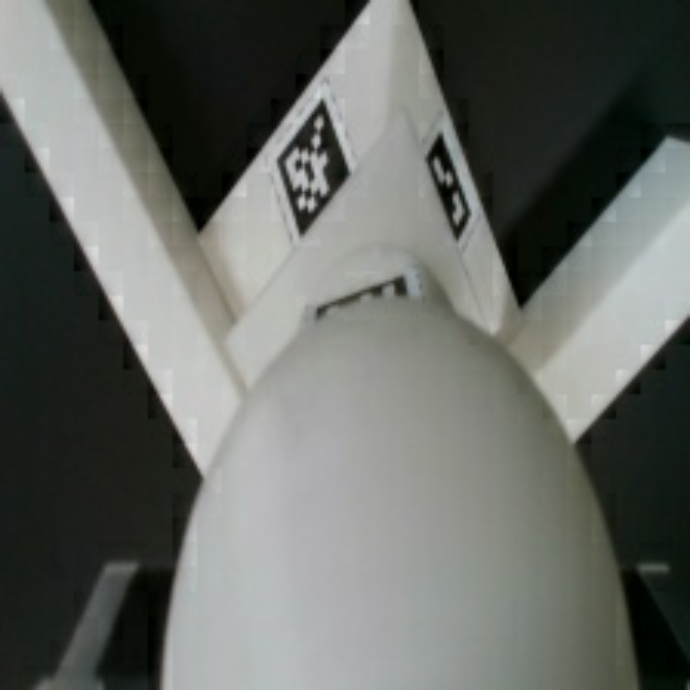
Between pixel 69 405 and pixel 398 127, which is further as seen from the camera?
pixel 69 405

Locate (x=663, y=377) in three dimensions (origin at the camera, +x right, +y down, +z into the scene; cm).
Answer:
(12.8, 0.9, 19.9)

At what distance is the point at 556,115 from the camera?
0.586 ft

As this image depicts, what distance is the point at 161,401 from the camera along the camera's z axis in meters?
0.191

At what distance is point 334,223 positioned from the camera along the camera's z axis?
0.120 metres

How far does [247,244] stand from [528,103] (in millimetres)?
105

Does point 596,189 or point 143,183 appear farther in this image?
point 596,189

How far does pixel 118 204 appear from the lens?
14.5 cm

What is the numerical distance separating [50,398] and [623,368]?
20.9 centimetres

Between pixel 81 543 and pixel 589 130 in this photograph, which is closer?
pixel 589 130

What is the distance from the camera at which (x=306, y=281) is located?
12.2 centimetres

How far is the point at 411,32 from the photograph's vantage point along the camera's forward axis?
0.162 meters

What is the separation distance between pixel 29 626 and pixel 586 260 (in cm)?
23.9

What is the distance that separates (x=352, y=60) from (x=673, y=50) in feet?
0.384

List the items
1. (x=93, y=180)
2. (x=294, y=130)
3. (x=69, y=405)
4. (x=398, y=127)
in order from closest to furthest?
(x=398, y=127), (x=93, y=180), (x=294, y=130), (x=69, y=405)

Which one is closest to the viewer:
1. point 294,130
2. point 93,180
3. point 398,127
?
point 398,127

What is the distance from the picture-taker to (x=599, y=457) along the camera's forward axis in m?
0.205

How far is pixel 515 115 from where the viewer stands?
0.178m

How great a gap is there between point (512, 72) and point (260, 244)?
9.7cm

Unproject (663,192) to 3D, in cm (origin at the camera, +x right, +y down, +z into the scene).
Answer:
(10.8, -2.8, 16.8)

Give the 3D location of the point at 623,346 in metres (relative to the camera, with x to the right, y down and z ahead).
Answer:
(0.092, 0.001, 0.164)

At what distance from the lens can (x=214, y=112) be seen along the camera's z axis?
17.3 centimetres

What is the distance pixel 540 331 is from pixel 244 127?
114 mm
